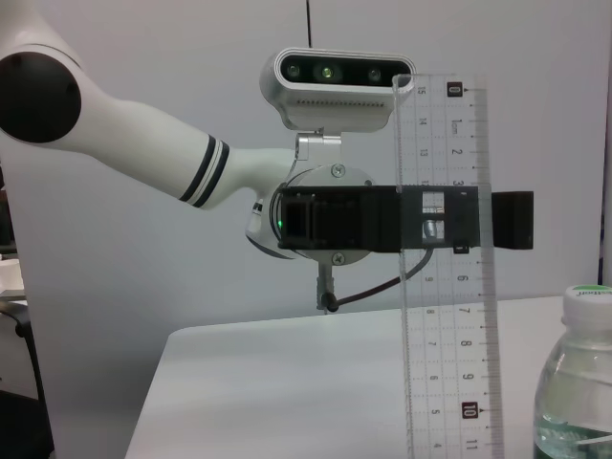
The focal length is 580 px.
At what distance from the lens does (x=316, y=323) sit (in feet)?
2.579

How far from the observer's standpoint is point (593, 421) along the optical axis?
32.5 centimetres

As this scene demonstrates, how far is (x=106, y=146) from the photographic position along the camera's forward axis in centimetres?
41.8

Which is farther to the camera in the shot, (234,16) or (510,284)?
(510,284)

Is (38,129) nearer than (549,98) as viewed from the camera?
Yes

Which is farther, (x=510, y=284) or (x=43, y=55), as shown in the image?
(x=510, y=284)

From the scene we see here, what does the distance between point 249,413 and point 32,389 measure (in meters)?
0.853

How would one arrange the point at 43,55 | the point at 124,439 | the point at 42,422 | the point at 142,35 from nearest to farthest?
the point at 43,55, the point at 142,35, the point at 124,439, the point at 42,422

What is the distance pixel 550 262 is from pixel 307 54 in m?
0.613

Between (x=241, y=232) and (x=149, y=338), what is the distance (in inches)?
7.64

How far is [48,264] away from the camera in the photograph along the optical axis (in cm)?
76.2

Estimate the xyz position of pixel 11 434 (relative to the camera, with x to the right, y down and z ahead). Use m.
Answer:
(-0.624, 0.423, 1.211)

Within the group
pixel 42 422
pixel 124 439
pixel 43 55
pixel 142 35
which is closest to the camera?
pixel 43 55

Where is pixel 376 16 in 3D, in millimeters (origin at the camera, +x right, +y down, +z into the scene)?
(81, -273, 743)

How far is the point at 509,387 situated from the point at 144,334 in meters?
0.478

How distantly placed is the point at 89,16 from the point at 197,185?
1.262 feet

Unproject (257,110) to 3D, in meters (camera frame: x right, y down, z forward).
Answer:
(-0.072, -0.157, 0.756)

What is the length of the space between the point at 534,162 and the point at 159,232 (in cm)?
52.0

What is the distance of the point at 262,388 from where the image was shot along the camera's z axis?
613 mm

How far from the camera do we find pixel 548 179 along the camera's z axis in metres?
0.811

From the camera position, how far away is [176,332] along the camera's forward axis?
0.781 metres

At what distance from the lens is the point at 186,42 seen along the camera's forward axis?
0.727 m

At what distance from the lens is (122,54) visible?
721 mm
